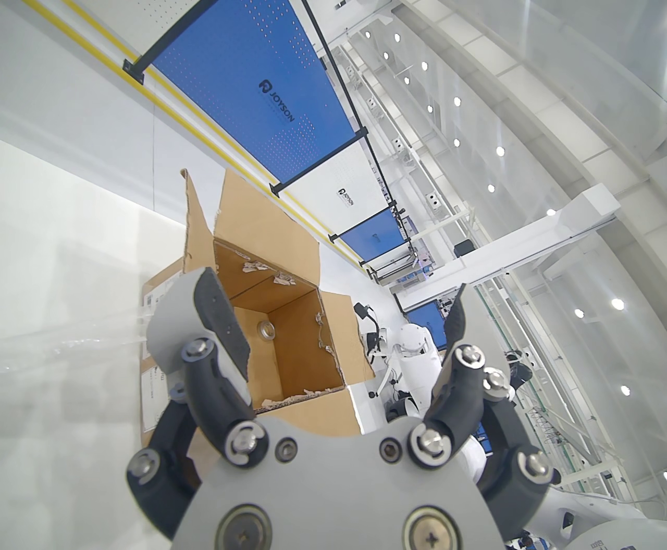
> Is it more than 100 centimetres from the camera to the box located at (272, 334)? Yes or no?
no
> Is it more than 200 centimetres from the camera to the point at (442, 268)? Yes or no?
yes
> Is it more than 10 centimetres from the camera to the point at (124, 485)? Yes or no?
yes
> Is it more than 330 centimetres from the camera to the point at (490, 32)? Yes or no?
yes
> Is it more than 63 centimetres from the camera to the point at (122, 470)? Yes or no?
no
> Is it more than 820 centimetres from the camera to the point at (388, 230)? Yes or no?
no
